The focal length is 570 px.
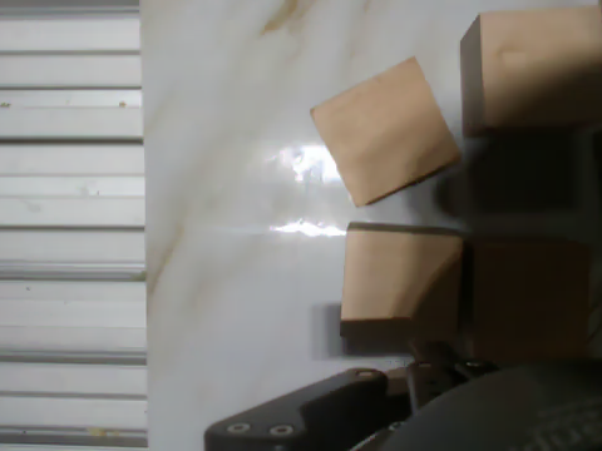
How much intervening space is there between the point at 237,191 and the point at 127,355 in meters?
0.105

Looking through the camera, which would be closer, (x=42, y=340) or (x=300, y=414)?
(x=300, y=414)

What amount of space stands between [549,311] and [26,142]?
0.270m

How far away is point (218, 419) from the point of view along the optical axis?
0.299 meters

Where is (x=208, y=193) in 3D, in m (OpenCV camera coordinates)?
(-0.047, -0.016, 0.295)

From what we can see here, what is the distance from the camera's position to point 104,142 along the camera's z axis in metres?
0.303

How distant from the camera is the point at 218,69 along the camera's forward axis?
29.2 cm

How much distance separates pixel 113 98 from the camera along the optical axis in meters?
0.302

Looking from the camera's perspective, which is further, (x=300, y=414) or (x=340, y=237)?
(x=340, y=237)

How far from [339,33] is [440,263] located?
0.421ft

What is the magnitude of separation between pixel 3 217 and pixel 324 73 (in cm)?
18.6

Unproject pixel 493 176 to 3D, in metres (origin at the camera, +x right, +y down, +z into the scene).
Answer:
(0.096, -0.025, 0.278)

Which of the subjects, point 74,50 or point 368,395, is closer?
point 368,395

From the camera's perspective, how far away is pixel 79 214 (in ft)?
1.005

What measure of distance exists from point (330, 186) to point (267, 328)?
0.264 feet

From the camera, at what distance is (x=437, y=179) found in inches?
11.07

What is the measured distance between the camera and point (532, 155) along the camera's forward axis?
27.5 cm

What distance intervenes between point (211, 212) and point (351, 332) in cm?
10.2

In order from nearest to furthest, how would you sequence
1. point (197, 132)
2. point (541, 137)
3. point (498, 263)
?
point (498, 263) → point (541, 137) → point (197, 132)

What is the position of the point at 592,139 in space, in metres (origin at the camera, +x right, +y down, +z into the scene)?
(0.142, -0.042, 0.271)

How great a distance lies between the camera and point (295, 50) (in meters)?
0.286

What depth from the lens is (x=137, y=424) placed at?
30.6cm

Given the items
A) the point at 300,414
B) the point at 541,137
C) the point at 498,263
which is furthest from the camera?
the point at 541,137
